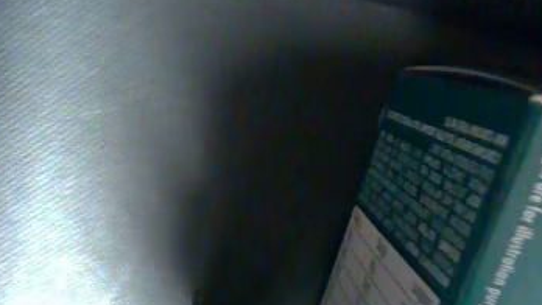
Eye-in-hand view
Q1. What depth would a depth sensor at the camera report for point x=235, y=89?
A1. 0.094 m

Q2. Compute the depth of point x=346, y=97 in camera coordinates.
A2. 0.096 m

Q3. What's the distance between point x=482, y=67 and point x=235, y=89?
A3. 0.045 m

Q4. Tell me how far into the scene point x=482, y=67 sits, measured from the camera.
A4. 0.100 m

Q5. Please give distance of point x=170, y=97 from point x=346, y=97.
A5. 0.032 m

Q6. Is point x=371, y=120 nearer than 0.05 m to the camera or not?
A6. No

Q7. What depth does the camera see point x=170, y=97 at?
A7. 0.093 m

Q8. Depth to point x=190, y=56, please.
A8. 0.092 m

